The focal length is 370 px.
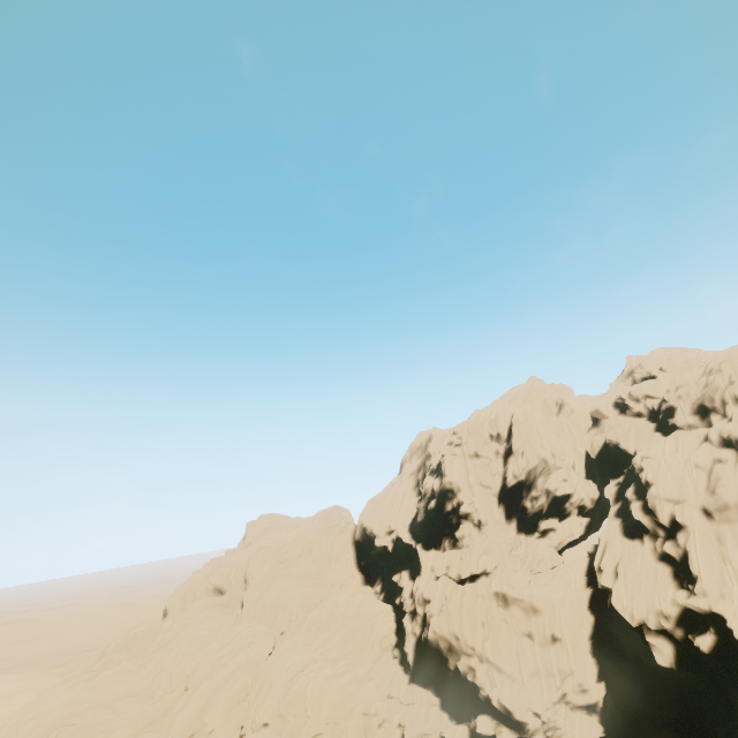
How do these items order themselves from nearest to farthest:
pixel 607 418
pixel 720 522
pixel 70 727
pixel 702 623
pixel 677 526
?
pixel 702 623 → pixel 720 522 → pixel 677 526 → pixel 70 727 → pixel 607 418

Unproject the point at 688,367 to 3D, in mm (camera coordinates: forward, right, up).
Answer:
(58344, 50595, 273)

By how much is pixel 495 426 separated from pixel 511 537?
1596cm

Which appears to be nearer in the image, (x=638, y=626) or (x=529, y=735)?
(x=638, y=626)

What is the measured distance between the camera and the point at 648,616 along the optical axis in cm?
3416

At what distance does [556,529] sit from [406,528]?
73.2 feet

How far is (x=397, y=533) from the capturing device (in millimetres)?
61875

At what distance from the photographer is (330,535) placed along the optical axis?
74812 millimetres

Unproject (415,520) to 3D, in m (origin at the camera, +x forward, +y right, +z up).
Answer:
(58.47, 7.40, -24.03)

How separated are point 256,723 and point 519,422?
4964cm

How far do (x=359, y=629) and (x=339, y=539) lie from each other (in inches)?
803

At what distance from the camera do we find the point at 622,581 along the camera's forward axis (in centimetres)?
3844

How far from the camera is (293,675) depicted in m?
46.6

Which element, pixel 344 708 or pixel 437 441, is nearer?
pixel 344 708

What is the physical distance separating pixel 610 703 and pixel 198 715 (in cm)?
4552

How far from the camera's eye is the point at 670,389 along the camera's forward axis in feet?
170

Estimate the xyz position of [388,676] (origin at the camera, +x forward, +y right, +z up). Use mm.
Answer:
(49188, 2536, -40964)

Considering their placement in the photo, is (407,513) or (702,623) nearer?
(702,623)

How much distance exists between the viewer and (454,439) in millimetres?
54500

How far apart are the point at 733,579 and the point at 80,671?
73.0 meters

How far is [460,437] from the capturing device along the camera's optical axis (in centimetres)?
5372

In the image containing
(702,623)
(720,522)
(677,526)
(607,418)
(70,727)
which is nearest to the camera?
(702,623)

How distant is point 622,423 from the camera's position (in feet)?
187
